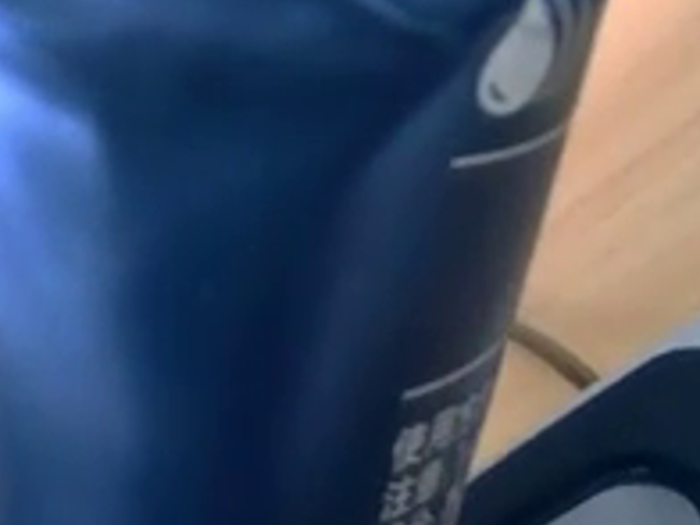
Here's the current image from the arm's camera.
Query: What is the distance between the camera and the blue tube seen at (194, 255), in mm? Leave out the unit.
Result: 49
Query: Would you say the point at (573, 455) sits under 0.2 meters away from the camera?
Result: yes
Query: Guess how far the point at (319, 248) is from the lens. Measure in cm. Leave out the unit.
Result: 5.0
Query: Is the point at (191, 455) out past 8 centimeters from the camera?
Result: no
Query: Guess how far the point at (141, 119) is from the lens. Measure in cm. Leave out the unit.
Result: 4.7
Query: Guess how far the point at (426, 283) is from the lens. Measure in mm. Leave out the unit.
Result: 54
